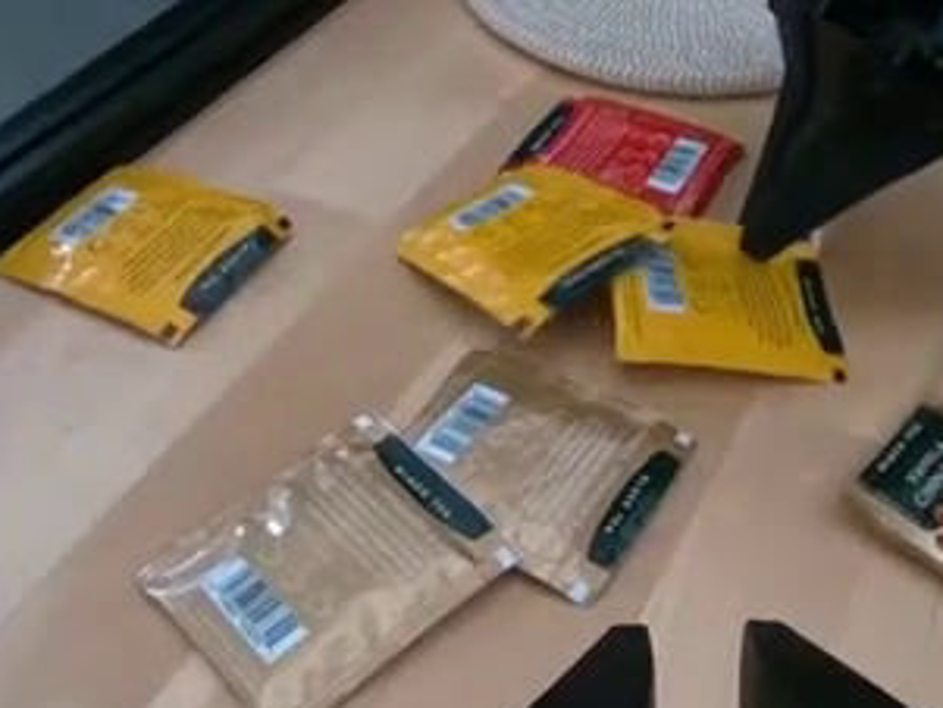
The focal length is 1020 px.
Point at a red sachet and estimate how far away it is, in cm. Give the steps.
Location: (656, 158)
Endpoints: (540, 126), (723, 181)
Size in pixels = √((723 - 540)² + (181 - 126)²) = 191 px
Physical size ≈ 7.5 cm
Depth = focal length × physical size / size in pixels = 1020 × 7.5 / 191 = 40.1 cm
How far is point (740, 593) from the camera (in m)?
0.266
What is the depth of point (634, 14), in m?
0.437
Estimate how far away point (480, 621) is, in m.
0.257
